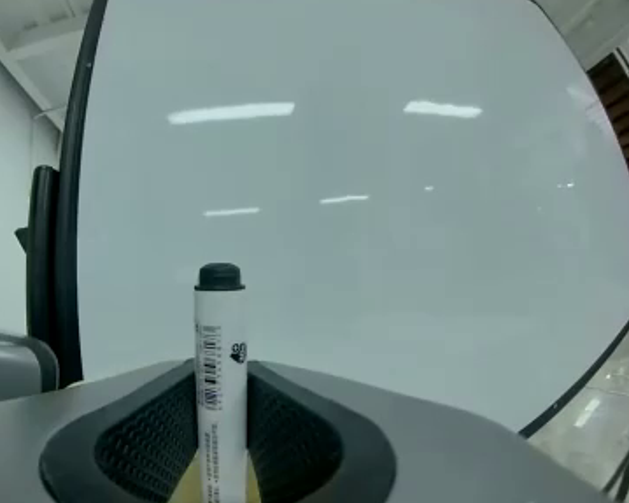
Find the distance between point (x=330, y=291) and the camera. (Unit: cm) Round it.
20

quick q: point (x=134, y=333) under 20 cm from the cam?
Yes

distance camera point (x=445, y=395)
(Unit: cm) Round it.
24

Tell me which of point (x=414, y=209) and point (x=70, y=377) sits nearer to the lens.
point (x=70, y=377)

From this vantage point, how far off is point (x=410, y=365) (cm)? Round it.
22

